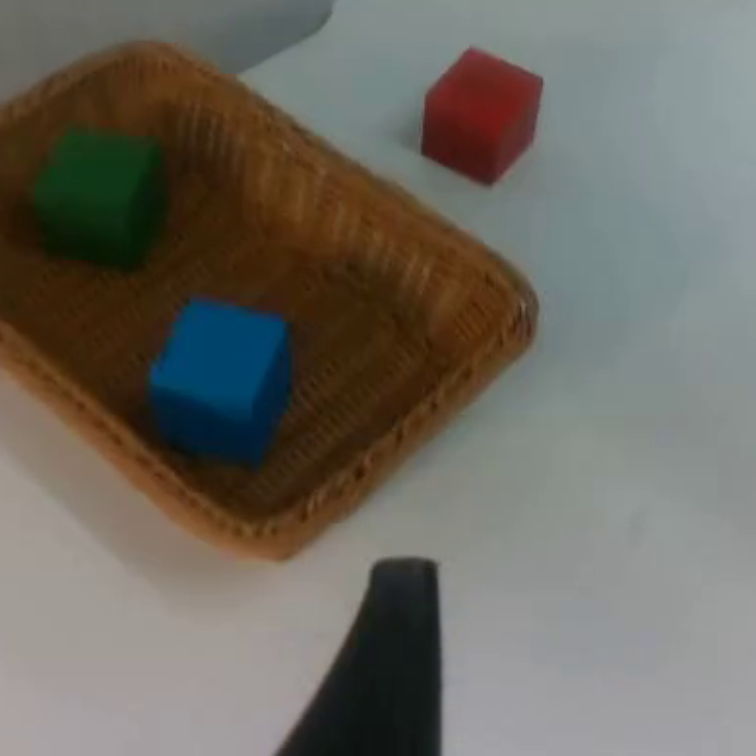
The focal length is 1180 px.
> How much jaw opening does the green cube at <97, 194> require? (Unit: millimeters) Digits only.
67
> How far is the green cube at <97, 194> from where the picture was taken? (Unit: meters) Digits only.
0.581
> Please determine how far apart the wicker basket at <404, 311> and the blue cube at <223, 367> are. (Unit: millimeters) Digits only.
116
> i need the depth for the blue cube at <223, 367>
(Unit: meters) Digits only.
0.516
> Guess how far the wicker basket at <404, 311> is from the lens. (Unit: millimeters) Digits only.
596
